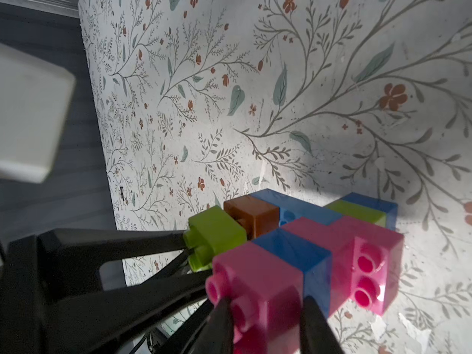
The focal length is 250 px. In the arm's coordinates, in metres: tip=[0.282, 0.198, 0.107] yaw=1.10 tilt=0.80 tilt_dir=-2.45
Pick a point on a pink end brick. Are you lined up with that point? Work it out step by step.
Pink end brick: at (263, 289)
Going straight down, the gripper lands at: (272, 309)
Gap right in the picture ~ 0.004 m
Gap up in the picture ~ 0.014 m
Picture right, in the arm's axes = (cos(yaw), sin(yaw)) = (cos(1.10), sin(1.10)) = (0.454, 0.891)
Picture up, in the arm's axes = (-sin(yaw), cos(yaw)) = (-0.891, 0.454)
Move = gap right * picture right + gap up * picture up = 0.004 * (0.454, 0.891) + 0.014 * (-0.891, 0.454) = (-0.011, 0.010) m
Target = tip + move = (0.282, 0.198) + (-0.011, 0.010) = (0.271, 0.208) m
Distance to move = sqrt((-0.011)**2 + 0.010**2) = 0.015 m
Lined up (within 0.02 m)? 0.015 < 0.02, so yes
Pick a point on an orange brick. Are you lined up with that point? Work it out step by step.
Orange brick: at (253, 213)
Going straight down, the gripper lands at: (272, 309)
Gap right in the picture ~ -0.047 m
Gap up in the picture ~ 0.015 m
Picture right, in the arm's axes = (cos(yaw), sin(yaw)) = (cos(1.10), sin(1.10)) = (0.454, 0.891)
Picture up, in the arm's axes = (-sin(yaw), cos(yaw)) = (-0.891, 0.454)
Move = gap right * picture right + gap up * picture up = -0.047 * (0.454, 0.891) + 0.015 * (-0.891, 0.454) = (-0.035, -0.035) m
Target = tip + move = (0.282, 0.198) + (-0.035, -0.035) = (0.247, 0.163) m
Distance to move = sqrt((-0.035)**2 + (-0.035)**2) = 0.049 m
Lined up (within 0.02 m)? 0.049 >= 0.02, so no
